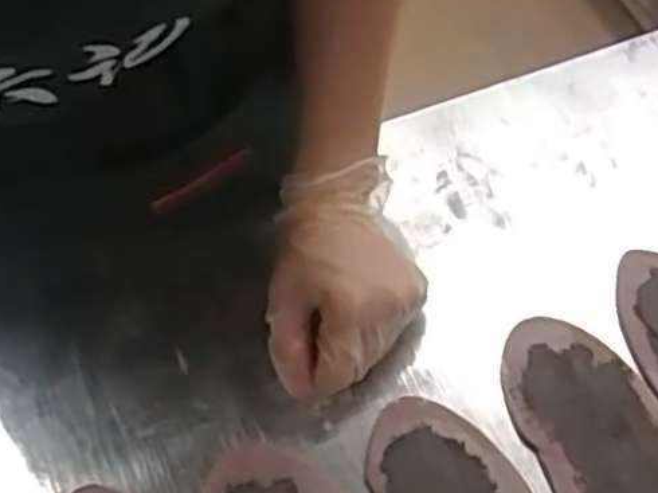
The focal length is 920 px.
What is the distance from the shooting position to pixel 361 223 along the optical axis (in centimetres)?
54.3

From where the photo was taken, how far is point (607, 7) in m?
1.75

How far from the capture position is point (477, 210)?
611 millimetres

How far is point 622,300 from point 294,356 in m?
0.20

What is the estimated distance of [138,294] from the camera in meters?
0.60

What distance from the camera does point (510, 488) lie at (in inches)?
19.63

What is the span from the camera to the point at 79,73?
1.223 feet

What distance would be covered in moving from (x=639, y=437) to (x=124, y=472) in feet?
0.95

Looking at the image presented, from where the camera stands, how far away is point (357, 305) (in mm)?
512

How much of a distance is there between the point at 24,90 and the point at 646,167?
0.41m

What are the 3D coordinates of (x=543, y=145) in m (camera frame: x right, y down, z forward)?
(0.150, -0.071, 0.638)

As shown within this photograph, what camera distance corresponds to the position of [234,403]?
54.8cm

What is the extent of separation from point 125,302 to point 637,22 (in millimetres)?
1377

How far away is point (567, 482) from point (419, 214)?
0.680ft

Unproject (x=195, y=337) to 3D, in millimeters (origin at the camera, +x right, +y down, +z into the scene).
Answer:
(-79, 56, 580)

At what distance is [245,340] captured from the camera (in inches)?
22.69

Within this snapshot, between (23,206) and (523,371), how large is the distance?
28.4 cm

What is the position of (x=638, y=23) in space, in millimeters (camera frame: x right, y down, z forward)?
(575, -415, 1686)
